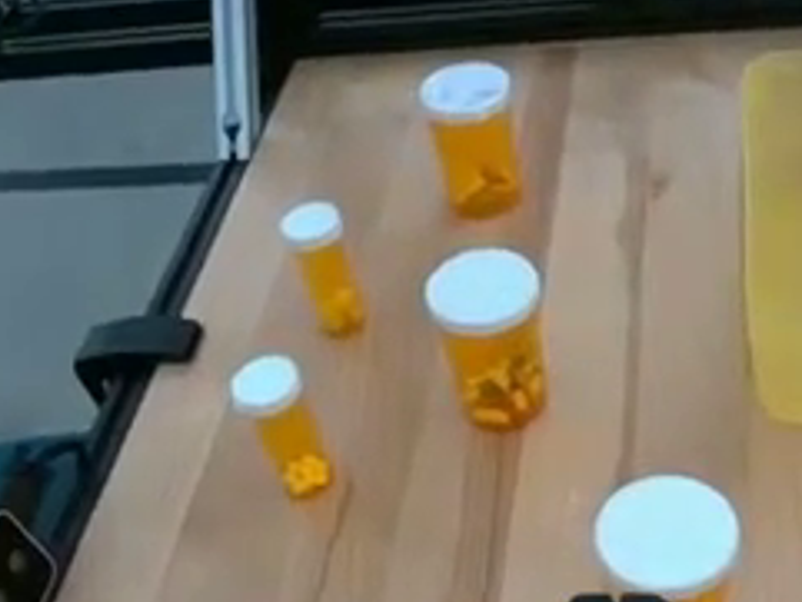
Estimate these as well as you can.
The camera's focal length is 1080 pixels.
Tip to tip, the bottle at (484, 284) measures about 7.5 cm.
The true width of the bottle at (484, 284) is 3.7 cm.
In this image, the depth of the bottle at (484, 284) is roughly 42.7 cm.
